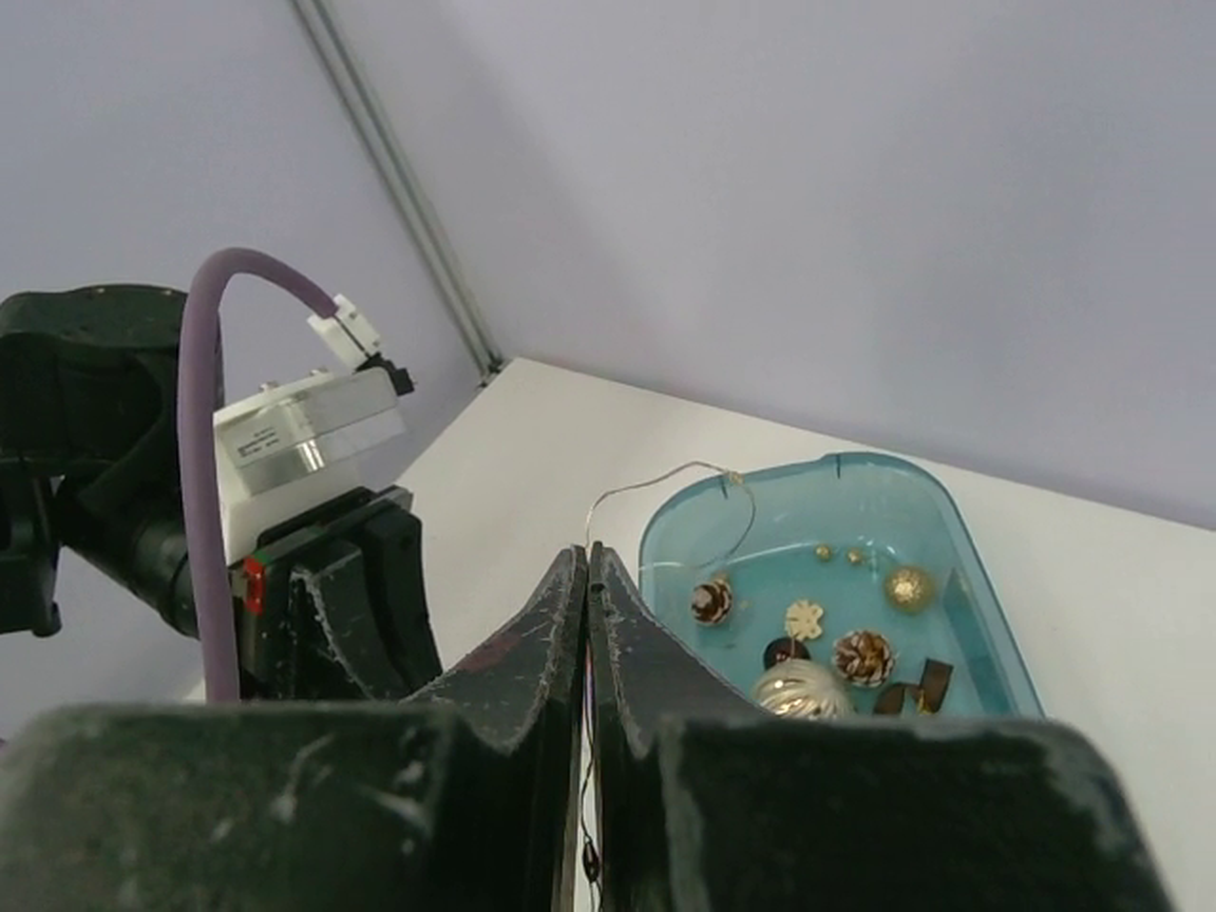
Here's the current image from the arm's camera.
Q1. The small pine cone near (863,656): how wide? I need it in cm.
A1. Something like 4.2 cm.

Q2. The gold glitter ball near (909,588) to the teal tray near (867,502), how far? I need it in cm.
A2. Approximately 8.2 cm.

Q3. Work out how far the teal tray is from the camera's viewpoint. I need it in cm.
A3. Depth: 63.5 cm.

